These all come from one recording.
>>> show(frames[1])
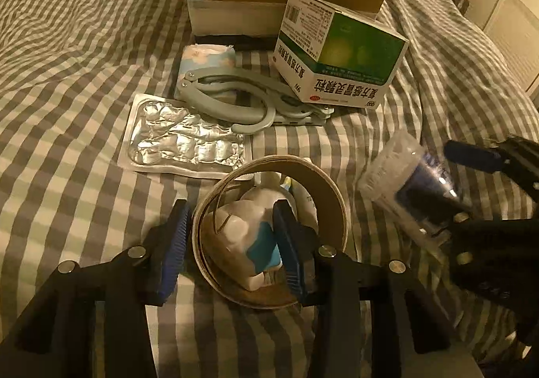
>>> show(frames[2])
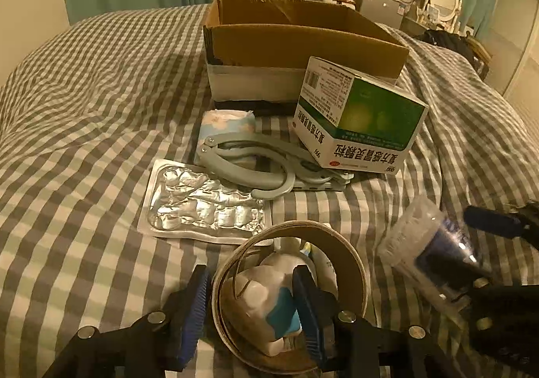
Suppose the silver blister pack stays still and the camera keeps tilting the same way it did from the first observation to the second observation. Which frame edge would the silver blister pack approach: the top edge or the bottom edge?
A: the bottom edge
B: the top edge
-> A
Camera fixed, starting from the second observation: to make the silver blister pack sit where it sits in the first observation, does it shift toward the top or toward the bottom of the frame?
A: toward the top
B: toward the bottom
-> A
